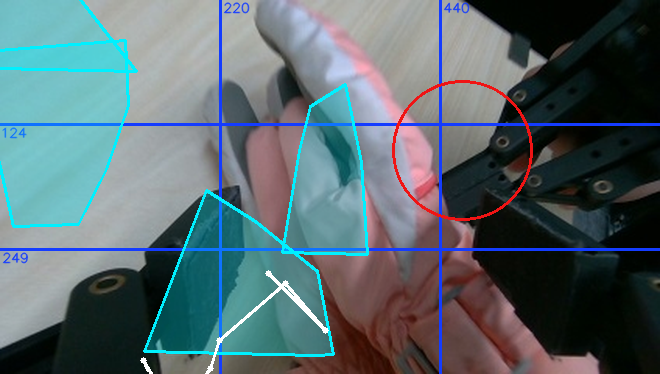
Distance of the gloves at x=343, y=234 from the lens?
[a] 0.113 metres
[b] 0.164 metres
[a]

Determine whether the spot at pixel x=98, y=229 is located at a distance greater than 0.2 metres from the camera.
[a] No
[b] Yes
[a]

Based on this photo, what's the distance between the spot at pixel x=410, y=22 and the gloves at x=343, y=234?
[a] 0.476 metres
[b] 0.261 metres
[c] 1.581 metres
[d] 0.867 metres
[b]

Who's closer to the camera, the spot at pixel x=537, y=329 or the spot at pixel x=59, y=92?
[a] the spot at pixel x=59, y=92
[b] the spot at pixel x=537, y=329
[b]

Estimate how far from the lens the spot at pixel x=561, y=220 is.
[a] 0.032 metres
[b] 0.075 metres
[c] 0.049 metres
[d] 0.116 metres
[b]

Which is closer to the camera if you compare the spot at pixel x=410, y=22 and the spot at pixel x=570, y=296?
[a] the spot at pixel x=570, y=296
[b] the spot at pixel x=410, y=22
[a]

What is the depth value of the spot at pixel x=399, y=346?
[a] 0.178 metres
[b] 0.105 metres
[b]

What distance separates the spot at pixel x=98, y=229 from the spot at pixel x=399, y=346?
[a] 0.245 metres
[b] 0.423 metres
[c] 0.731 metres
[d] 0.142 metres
[d]

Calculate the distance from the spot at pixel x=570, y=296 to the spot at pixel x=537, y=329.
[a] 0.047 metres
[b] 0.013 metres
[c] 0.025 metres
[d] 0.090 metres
[b]

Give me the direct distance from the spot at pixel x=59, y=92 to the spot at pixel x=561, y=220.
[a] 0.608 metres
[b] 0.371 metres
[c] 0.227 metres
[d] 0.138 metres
[c]

